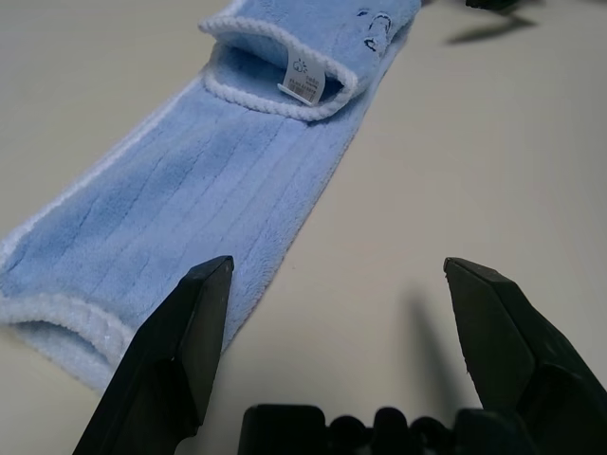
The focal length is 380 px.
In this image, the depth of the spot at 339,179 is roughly 6.7 in.
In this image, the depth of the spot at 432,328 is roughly 5.0 in.
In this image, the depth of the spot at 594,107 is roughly 8.0 in.
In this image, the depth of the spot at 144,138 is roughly 6.0 in.
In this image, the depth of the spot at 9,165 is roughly 6.0 in.
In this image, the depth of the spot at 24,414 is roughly 4.1 in.
